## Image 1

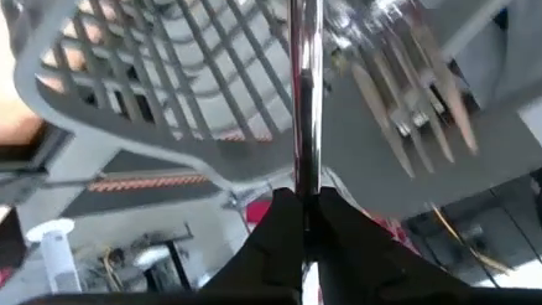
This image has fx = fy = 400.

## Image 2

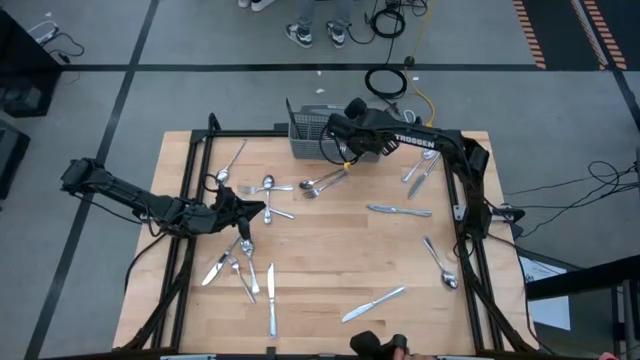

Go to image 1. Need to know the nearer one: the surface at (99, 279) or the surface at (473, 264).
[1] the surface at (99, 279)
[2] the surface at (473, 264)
2

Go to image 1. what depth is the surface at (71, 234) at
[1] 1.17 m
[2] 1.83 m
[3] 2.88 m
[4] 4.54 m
3

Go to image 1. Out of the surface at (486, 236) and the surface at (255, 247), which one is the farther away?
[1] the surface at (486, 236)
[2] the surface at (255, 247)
1

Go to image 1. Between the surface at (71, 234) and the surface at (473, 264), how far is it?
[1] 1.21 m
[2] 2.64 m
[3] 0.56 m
2

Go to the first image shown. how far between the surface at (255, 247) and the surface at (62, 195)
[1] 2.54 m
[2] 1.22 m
1

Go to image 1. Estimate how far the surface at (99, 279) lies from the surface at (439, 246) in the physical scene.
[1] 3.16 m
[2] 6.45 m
1

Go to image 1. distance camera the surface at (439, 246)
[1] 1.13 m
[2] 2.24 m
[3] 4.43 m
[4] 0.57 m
2

